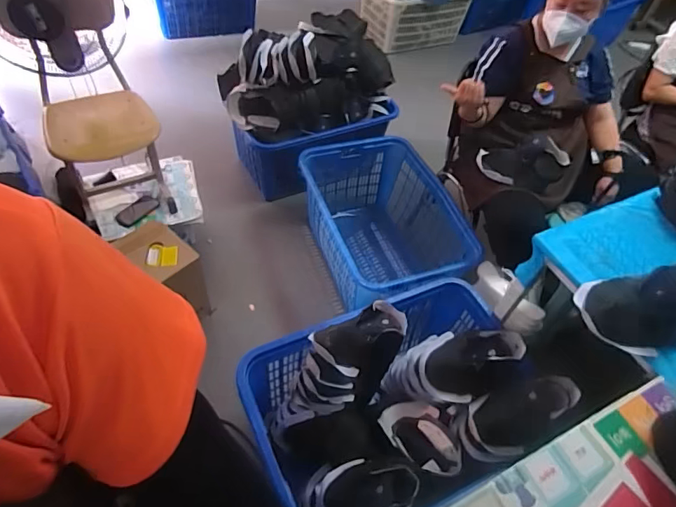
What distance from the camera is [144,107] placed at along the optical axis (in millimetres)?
1621

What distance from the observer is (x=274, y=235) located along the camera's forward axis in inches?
83.50

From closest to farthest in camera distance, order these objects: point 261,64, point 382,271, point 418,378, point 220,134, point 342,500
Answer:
point 342,500, point 418,378, point 261,64, point 382,271, point 220,134

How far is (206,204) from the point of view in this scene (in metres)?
2.23

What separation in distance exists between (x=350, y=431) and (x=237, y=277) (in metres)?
0.89

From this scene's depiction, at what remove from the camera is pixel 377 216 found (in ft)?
7.36

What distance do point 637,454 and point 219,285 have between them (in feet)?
5.05

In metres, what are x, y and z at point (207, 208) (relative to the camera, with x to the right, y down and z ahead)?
(-0.637, -0.220, 2.199)

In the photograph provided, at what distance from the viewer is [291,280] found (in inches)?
77.31

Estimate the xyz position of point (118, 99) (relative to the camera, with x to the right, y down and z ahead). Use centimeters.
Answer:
(-78.7, -55.4, 162.0)

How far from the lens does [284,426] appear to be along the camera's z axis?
1410 millimetres

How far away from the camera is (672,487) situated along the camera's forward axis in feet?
2.72

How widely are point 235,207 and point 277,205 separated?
7.89 inches

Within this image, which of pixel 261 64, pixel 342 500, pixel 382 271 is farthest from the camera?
pixel 382 271

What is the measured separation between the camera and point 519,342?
1.26m

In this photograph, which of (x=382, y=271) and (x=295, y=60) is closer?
(x=295, y=60)

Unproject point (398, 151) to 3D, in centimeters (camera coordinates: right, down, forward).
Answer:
(27.1, -45.5, 202.9)

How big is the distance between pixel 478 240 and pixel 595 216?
1.647 feet

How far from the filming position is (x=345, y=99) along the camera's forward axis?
6.614 ft

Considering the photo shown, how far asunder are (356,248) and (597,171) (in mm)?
1002

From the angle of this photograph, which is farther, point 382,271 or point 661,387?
point 382,271

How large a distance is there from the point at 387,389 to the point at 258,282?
2.347 ft
